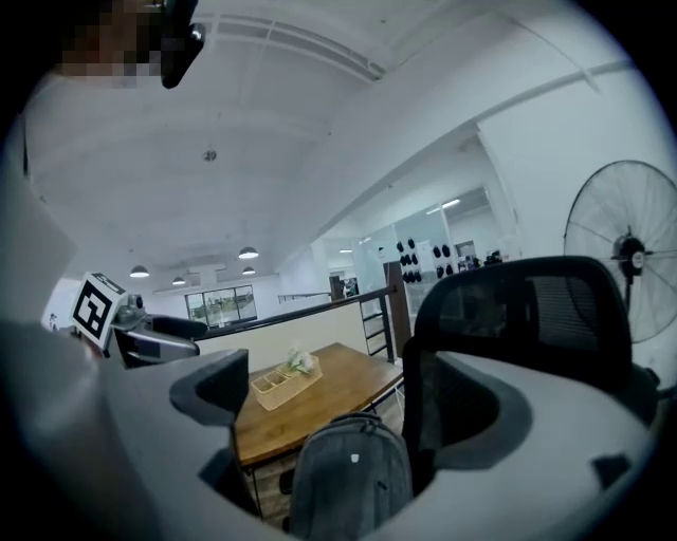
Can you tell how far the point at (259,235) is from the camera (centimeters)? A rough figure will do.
around 537 centimeters
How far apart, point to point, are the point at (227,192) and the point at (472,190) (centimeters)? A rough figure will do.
around 492 centimeters
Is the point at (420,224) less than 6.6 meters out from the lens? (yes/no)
yes
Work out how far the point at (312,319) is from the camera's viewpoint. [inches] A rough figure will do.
around 42 inches
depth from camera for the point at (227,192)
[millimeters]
around 2917 millimeters
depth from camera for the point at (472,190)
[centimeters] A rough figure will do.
around 219 centimeters
